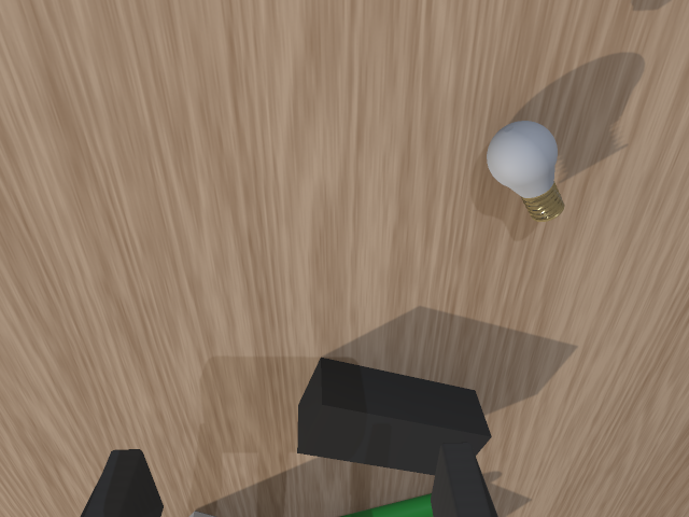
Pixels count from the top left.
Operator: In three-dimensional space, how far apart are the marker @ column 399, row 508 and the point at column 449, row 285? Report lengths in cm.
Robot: Approximately 16.1 cm.
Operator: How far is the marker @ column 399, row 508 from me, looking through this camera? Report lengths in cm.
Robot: Approximately 28.9 cm.
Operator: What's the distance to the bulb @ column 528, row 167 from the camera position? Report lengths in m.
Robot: Approximately 0.151 m.
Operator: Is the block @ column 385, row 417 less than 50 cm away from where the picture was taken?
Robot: Yes.
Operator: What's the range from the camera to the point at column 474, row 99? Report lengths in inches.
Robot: Approximately 6.3 in.
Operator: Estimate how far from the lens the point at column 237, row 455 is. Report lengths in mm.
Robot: Approximately 261 mm.
